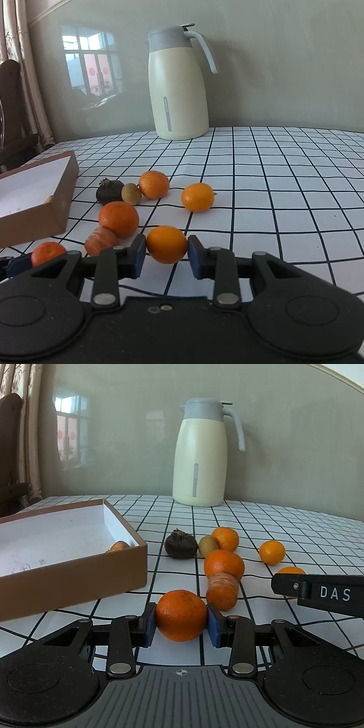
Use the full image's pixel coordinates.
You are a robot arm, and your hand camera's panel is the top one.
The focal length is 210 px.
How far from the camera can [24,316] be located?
1.40 inches

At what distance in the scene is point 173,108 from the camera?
0.439 metres

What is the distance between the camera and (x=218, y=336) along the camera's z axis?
0.041 m

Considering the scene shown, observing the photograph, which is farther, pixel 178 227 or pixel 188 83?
pixel 188 83

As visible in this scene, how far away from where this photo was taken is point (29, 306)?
0.040 m

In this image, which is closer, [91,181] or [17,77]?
[91,181]

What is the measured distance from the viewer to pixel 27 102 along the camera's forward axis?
60.2 cm

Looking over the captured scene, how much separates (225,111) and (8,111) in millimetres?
750

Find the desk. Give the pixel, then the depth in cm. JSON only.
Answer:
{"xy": [284, 195], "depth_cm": 24.2}

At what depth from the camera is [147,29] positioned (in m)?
0.475

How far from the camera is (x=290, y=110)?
49.9 centimetres

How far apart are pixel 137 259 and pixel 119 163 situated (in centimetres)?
33.5

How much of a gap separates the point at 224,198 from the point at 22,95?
82.9 centimetres

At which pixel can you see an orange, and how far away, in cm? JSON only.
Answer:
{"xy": [166, 244], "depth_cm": 12.3}

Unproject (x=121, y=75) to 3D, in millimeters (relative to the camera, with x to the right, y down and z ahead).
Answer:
(-178, -328, 559)

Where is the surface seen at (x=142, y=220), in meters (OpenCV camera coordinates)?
(-0.045, 0.045, 0.235)

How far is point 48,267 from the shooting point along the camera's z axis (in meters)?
0.068
